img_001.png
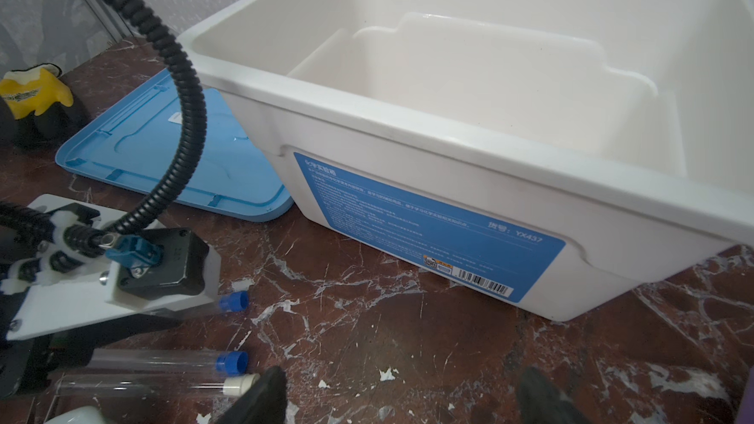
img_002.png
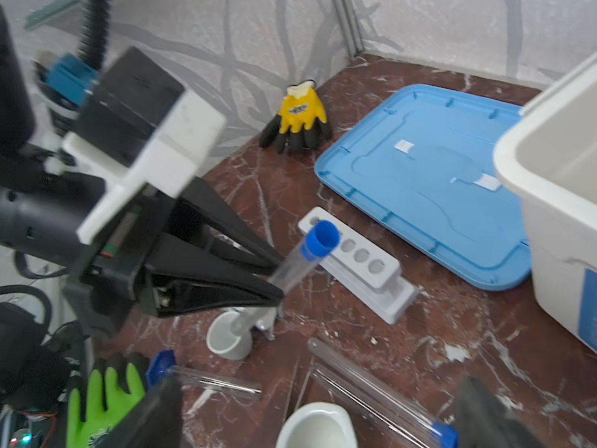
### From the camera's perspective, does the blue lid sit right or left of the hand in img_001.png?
left

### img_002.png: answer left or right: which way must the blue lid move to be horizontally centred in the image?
left

